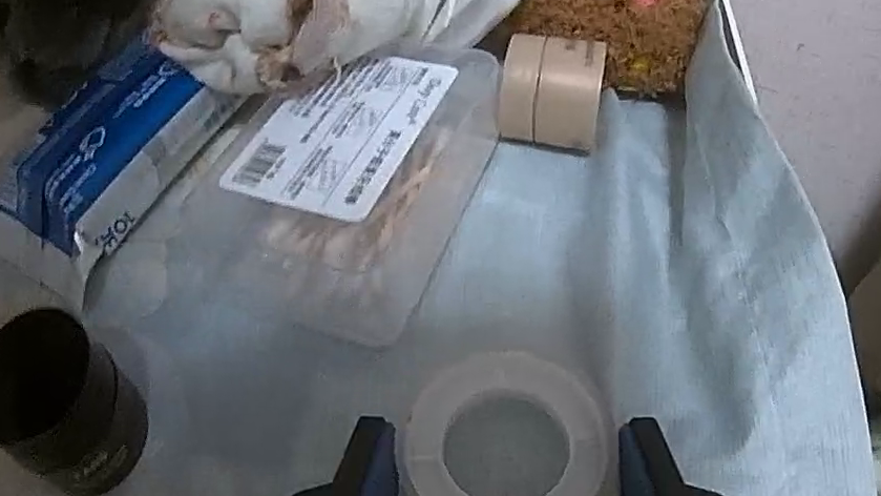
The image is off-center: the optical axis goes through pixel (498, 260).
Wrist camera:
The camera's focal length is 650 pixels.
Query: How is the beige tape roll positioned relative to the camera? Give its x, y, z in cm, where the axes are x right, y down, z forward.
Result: (1.6, -5.1, 19.0)
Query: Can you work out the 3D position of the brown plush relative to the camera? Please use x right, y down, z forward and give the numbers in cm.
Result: (4.0, -8.4, 19.4)
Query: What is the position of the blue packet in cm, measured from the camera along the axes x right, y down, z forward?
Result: (-11.5, -3.1, 16.1)
